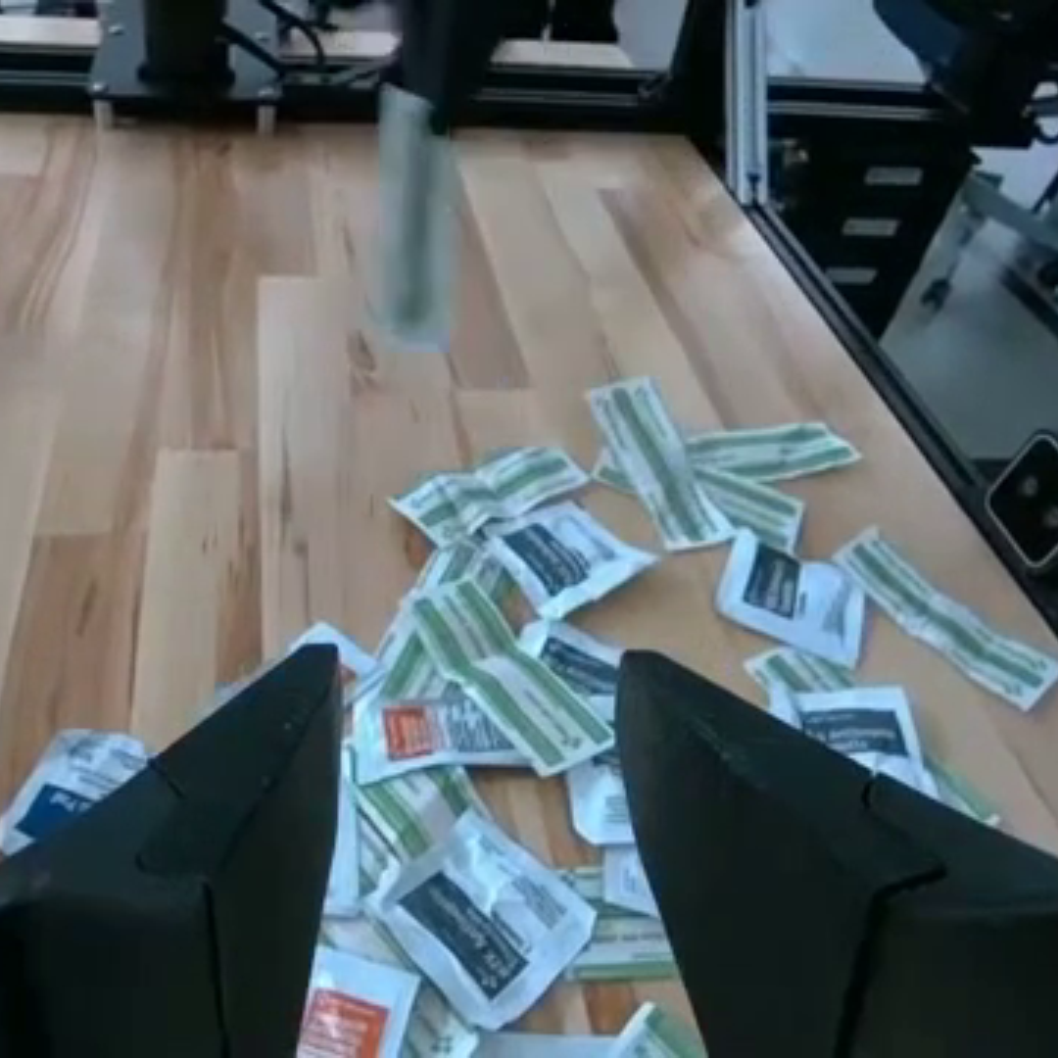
In the real world, how wide is the wipe packet seen at (477, 909)? Answer in cm. Return JSON.

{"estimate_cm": 5.0}

What's the distance from my viewpoint to the wipe packet seen at (477, 909)? Answer in cm. Return JSON.

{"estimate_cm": 27.7}

how far is it the wipe packet seen at (477, 909) to the green-and-white strip packet seen at (1006, 665)
Answer in cm. Return JSON.

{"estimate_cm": 23.4}

